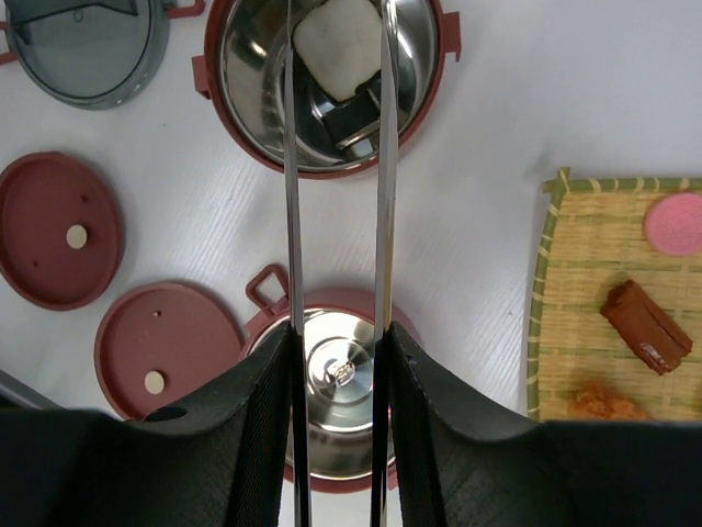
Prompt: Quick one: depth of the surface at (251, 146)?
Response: 10.4 in

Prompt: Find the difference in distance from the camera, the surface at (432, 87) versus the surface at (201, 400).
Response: 6.3 in

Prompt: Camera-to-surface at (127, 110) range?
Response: 14.6 in

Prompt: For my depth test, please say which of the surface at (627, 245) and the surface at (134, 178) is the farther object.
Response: the surface at (134, 178)

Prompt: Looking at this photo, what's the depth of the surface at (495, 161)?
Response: 12.8 in

